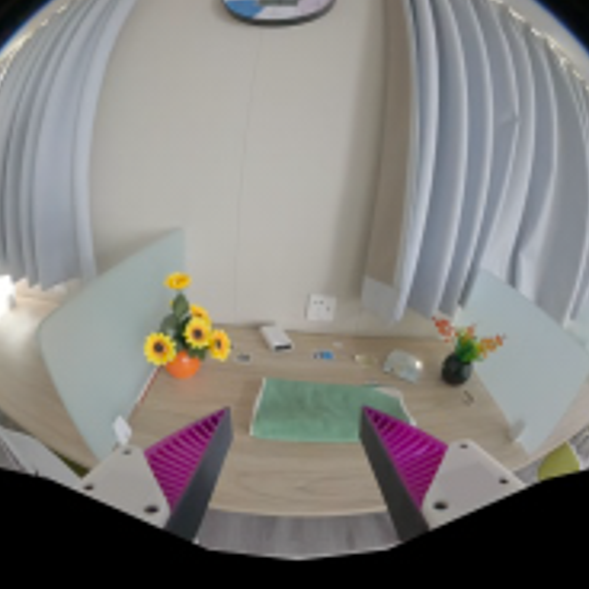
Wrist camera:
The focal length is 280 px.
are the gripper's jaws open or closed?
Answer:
they're open, with a wide gap between them.
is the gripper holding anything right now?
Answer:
no, there's nothing between its fingers.
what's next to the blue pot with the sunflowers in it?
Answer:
the pot with the sunflowers is actually orange, and there's a pale divider panel beside it.
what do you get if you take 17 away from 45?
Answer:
you get 28.
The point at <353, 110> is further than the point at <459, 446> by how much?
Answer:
approx. 57.0cm
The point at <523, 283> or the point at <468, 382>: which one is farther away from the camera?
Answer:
the point at <523, 283>
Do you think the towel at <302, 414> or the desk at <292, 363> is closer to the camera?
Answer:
the towel
